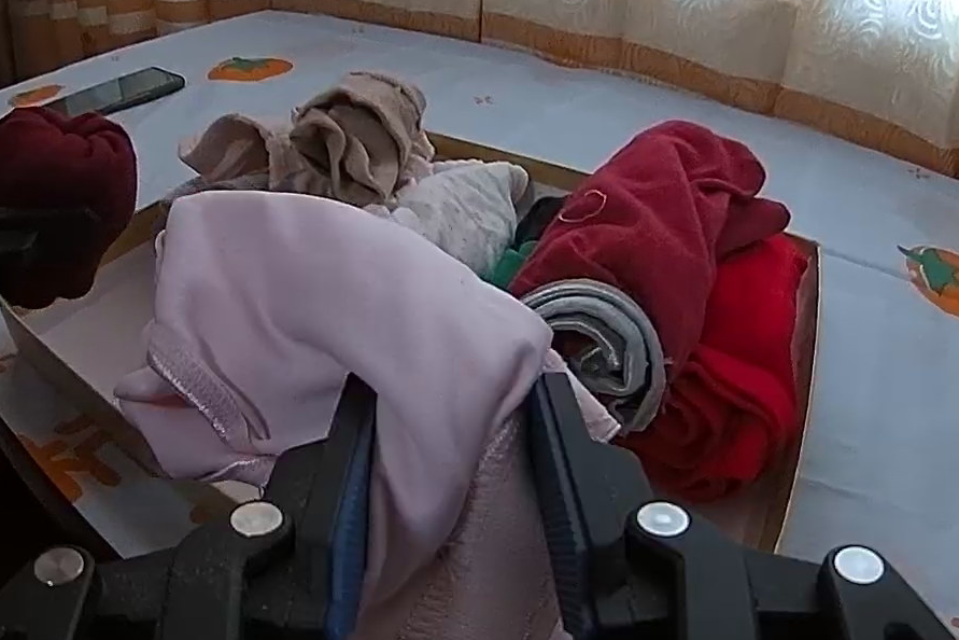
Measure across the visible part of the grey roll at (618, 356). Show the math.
True size ≈ 4.6 cm
Edges: (564, 281), (657, 409)
Size in the image = √((657 − 564)² + (409 − 281)²) = 158 px
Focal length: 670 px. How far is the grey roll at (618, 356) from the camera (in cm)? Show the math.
Distance = focal length × true size ÷ size in the image = 670 × 4.6 ÷ 158 = 19.5 cm
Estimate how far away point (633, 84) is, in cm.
61.9
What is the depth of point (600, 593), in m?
0.068
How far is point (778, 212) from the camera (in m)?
0.257
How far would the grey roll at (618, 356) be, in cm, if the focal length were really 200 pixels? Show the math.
Distance = focal length × true size ÷ size in the image = 200 × 4.6 ÷ 158 = 5.8 cm
